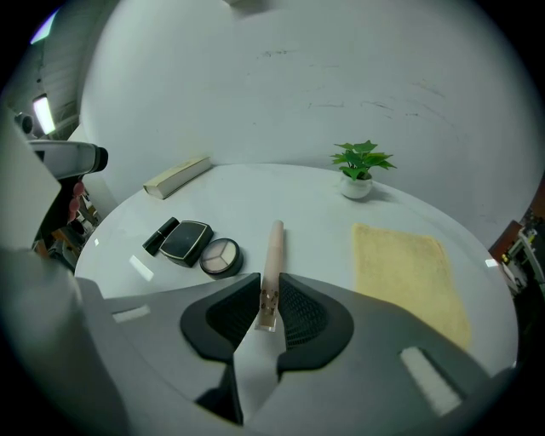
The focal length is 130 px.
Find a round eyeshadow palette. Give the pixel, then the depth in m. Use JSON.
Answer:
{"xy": [221, 258], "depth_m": 0.136}

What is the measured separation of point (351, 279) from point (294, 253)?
0.232 ft

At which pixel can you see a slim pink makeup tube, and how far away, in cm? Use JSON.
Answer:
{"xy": [272, 251], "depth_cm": 13.2}

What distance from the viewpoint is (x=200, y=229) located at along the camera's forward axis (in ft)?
0.559

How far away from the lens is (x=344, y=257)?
0.136m

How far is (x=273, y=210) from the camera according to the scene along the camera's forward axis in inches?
8.52

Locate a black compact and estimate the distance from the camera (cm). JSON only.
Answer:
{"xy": [187, 242], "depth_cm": 15.3}

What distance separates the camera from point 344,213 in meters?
0.192

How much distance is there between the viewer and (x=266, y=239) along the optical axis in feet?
0.560

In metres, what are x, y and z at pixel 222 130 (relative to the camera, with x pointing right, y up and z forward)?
(-0.166, 0.273, 0.369)

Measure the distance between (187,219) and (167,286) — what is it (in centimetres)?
13.4

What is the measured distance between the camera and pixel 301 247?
0.511 ft

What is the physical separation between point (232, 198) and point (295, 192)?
0.127 m

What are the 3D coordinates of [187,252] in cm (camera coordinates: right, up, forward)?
(-10.6, -4.9, 14.1)

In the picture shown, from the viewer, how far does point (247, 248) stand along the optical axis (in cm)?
16.3

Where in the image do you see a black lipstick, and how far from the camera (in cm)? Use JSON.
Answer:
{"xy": [159, 235], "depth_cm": 17.0}

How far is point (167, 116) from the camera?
36.5 cm

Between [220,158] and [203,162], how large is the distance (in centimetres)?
6.1

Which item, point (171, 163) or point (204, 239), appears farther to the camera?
point (171, 163)

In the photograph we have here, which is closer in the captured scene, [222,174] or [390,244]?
[390,244]

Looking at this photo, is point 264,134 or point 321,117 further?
point 264,134
